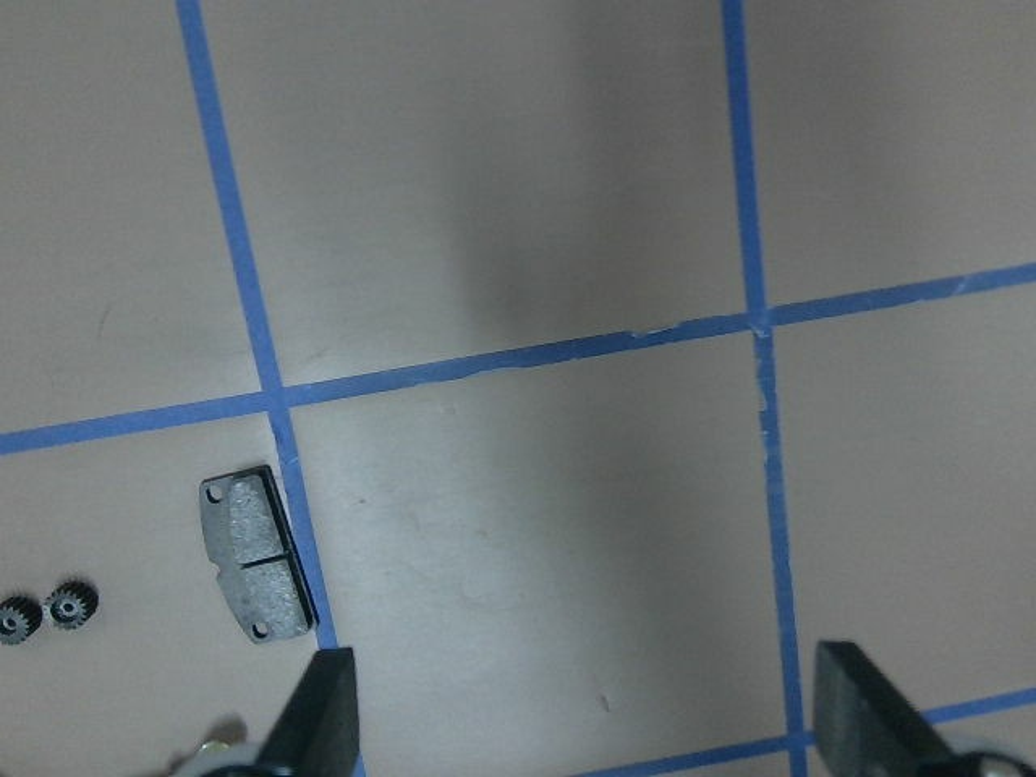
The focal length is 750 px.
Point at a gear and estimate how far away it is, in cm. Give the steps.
Location: (20, 614)
Opposite edges: (21, 596), (21, 641)
Size in pixels = 641 − 596 = 45 px
Actual size ≈ 2.2 cm
Distance from the camera = focal length × actual size ÷ size in pixels = 750 × 2.2 ÷ 45 = 36.7 cm
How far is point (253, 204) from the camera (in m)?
0.348
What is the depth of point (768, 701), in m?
0.413
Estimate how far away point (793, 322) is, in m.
0.375
